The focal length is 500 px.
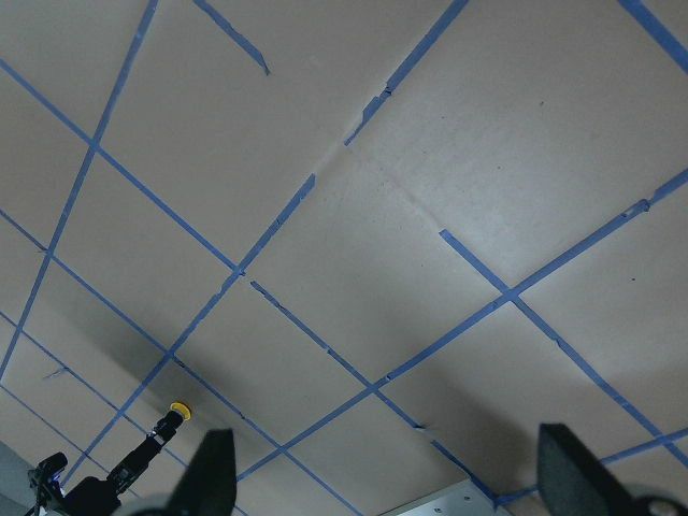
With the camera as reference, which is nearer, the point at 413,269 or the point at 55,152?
the point at 413,269

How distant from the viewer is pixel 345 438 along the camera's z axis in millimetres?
751

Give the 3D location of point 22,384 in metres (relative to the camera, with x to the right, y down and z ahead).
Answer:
(-0.663, 0.258, 1.017)

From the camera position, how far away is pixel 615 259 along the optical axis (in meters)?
0.480

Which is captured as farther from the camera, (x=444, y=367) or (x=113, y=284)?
(x=113, y=284)

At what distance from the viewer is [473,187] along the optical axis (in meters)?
0.493

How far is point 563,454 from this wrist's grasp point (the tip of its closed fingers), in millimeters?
55

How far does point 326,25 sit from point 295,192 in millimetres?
180

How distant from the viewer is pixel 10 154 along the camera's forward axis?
0.691 metres

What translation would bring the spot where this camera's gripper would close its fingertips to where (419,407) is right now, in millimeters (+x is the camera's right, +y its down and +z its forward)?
(86, 142, 506)

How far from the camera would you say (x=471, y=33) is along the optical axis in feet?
1.400

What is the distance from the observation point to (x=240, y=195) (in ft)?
1.947

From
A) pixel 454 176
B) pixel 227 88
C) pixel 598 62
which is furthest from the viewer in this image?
pixel 227 88

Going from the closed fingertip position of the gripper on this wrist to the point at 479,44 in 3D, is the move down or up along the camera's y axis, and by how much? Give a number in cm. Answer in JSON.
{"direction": "up", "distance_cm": 24.1}

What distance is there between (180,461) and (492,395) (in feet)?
2.104

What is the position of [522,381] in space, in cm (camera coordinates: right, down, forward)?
(20.8, 14.5, 58.8)

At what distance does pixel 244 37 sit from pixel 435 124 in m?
0.208

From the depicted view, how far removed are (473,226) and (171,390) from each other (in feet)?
1.955

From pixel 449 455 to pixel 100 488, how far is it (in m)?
0.482

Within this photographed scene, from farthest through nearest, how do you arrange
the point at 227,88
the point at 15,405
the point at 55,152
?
the point at 15,405
the point at 55,152
the point at 227,88

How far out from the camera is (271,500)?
911mm

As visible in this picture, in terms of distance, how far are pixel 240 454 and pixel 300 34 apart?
69.4 centimetres

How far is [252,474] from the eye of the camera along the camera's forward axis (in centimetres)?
88.9

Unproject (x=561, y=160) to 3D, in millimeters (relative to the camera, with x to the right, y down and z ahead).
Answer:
(195, -88, 452)

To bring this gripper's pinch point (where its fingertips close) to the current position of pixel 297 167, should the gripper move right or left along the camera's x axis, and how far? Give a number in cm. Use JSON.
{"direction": "left", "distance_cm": 6.5}

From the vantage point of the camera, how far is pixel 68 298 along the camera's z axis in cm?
81.3

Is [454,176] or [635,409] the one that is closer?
[454,176]
